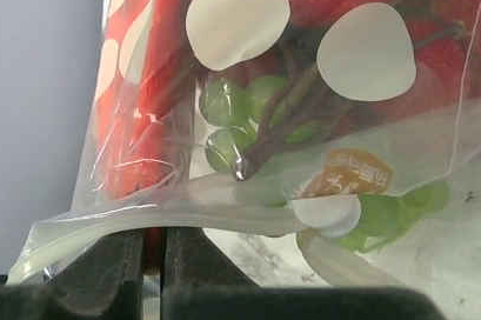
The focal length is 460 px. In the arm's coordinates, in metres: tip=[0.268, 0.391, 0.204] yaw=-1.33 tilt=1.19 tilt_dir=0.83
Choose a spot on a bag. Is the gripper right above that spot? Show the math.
Bag: pixel (329, 28)
Spot straight below the gripper: (447, 179)
Error right in the picture ~ 0.032 m (measured parallel to the ground, though from here the point appears left of the landing spot)
Error up in the picture ~ 0.056 m
Picture right, in the arm's axes = (cos(yaw), sin(yaw)) = (cos(-1.33), sin(-1.33)) = (0.238, -0.971)
Picture up, in the arm's axes = (-sin(yaw), cos(yaw)) = (0.971, 0.238)
Move = error right * picture right + error up * picture up = 0.032 * (0.238, -0.971) + 0.056 * (0.971, 0.238) = (0.062, -0.018) m
New position = tip + move = (0.268, 0.391) + (0.062, -0.018) = (0.330, 0.373) m
Length of the move = sqrt(0.062**2 + (-0.018)**2) = 0.065 m
Lined up (within 0.02 m)? 0.065 >= 0.02, so no
